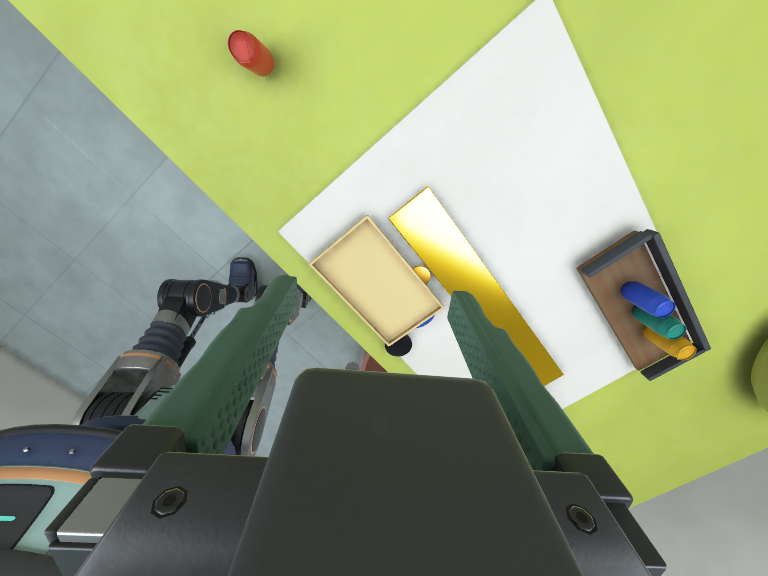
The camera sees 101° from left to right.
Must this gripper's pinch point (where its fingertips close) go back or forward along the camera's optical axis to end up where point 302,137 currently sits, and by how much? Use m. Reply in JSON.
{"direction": "forward", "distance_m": 0.363}

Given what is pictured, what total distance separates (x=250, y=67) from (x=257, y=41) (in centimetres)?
3.2

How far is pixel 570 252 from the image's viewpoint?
62.3 cm

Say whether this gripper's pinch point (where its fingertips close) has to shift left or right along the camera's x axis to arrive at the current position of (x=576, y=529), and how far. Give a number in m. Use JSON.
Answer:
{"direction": "right", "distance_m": 0.037}

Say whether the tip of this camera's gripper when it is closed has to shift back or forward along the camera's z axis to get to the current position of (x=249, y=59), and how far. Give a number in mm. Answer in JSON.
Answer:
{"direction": "forward", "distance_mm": 243}

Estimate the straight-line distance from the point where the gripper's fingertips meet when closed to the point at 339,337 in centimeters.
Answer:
141.7

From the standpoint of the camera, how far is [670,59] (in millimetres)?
501

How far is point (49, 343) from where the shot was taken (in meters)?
1.514

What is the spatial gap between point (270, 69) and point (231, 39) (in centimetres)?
7.3

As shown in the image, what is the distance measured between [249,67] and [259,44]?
0.031m

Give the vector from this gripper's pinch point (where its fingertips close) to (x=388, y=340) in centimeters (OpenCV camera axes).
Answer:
(1.5, 10.7, 51.2)

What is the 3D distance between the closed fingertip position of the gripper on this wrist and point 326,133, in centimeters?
45.6

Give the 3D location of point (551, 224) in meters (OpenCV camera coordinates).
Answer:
(0.316, -0.120, 0.599)

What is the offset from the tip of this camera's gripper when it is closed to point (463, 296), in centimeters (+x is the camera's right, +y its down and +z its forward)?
(4.5, -0.1, -0.9)

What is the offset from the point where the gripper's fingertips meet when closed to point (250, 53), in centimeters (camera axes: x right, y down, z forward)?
(-16.8, -30.9, 24.3)

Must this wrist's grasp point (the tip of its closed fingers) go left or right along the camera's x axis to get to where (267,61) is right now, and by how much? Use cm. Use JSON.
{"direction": "left", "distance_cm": 16.0}

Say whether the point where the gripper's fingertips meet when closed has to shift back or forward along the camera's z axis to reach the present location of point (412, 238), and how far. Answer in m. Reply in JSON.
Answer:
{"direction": "forward", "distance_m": 0.422}

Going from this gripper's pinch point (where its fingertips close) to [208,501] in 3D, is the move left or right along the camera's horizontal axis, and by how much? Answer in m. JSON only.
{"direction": "left", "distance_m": 0.023}

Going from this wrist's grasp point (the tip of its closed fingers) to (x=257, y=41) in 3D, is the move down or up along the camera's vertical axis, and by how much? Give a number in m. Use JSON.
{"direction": "up", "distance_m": 0.327}

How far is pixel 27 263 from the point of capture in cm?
135.2
